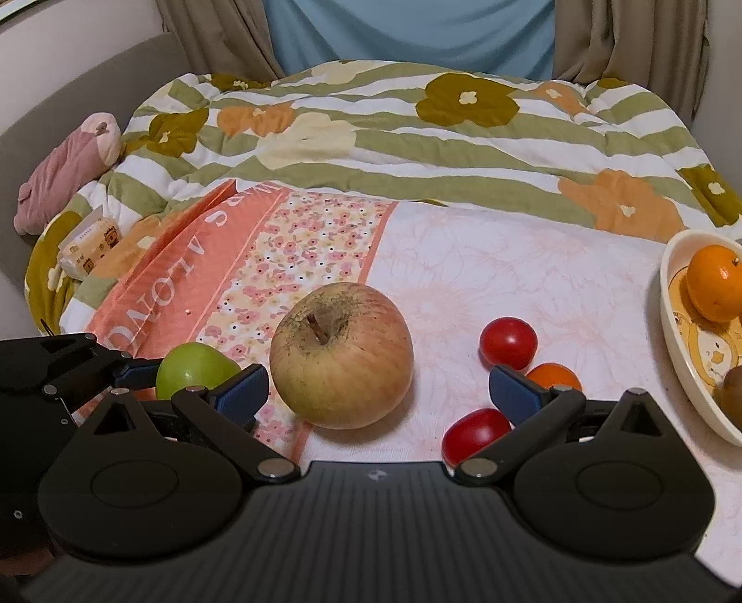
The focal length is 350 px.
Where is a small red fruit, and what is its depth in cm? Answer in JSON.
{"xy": [508, 340], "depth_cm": 17.7}
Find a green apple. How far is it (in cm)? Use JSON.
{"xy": [194, 363], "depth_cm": 16.0}
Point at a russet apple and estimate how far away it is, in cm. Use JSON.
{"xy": [341, 350], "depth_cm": 14.3}
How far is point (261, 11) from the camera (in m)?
1.001
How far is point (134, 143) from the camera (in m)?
0.758
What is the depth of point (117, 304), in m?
0.197
